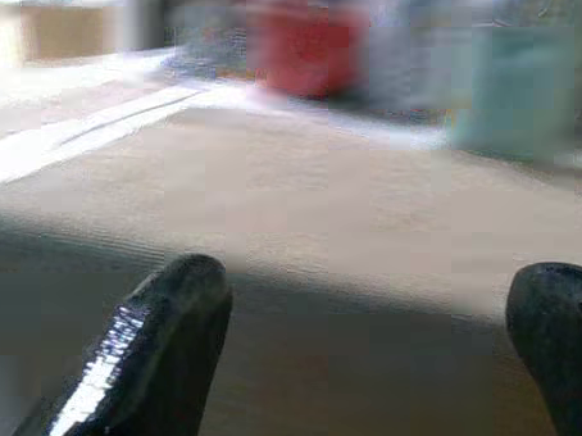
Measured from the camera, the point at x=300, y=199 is 23.4 cm away.
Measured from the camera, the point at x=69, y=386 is 6.1 cm away.
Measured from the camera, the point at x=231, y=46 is 56.4 cm away.
